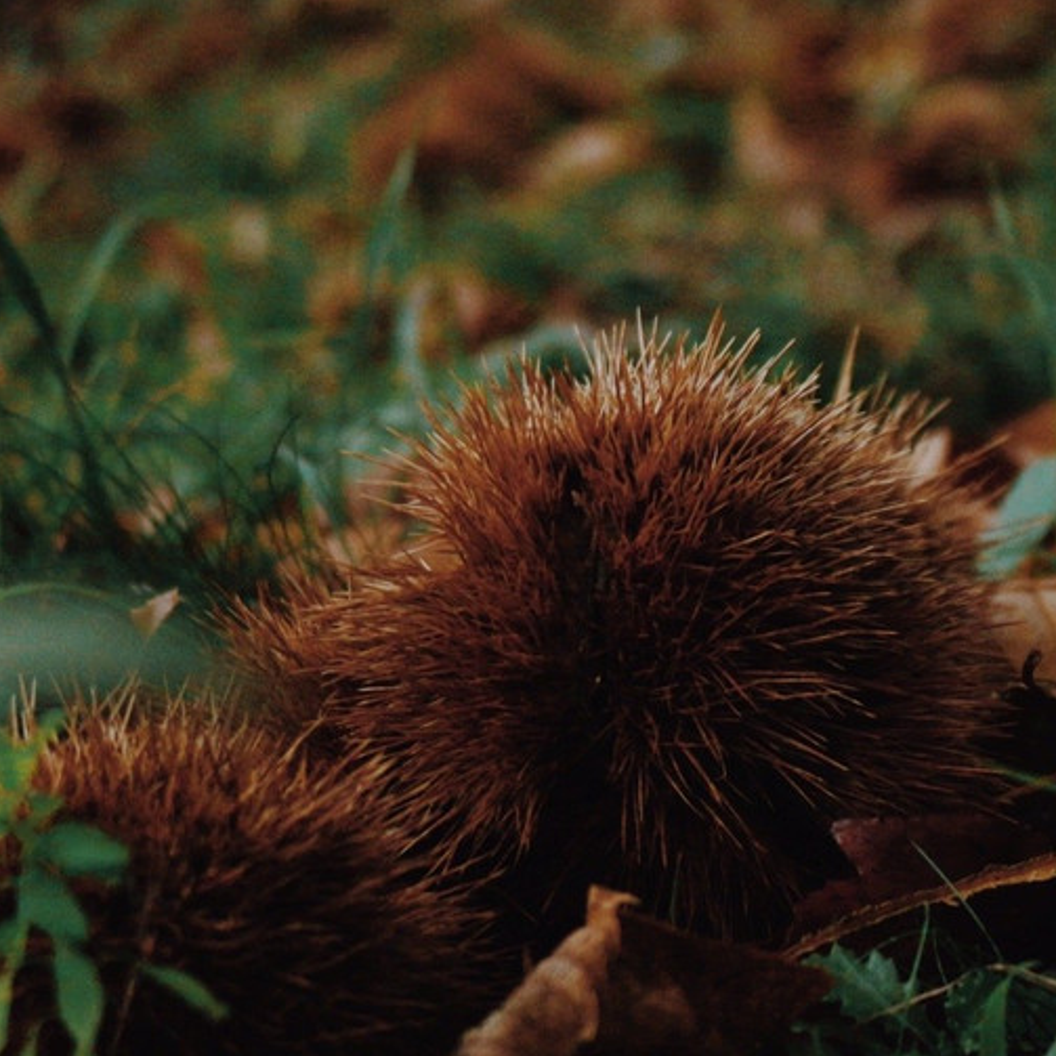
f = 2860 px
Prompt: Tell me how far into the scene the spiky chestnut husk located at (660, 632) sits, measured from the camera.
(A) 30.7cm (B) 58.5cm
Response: A

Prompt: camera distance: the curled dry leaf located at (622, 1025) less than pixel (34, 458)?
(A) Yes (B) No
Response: A

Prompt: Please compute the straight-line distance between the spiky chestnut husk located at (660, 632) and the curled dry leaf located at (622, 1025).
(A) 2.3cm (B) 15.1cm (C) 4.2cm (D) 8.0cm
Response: C

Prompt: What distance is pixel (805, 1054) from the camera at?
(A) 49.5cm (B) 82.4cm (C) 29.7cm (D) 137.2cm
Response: C

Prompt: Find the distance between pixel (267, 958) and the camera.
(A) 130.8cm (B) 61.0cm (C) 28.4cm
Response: C

